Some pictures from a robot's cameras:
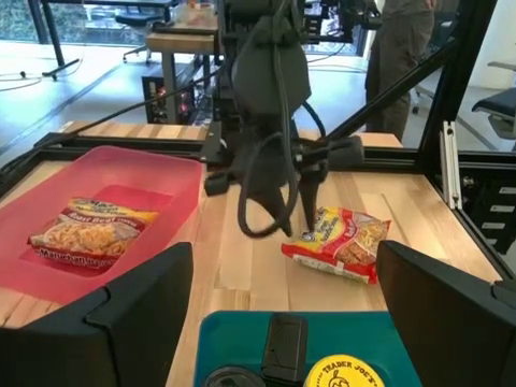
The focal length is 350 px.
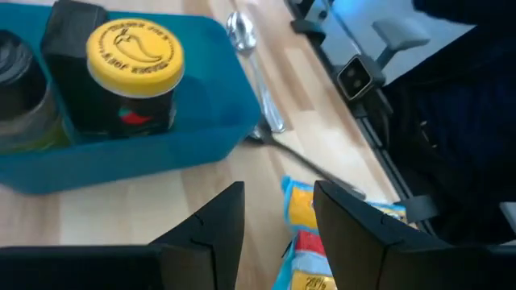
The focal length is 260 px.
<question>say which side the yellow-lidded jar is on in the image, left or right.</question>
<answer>left</answer>
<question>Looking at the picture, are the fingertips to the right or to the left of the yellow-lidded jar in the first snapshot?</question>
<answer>left</answer>
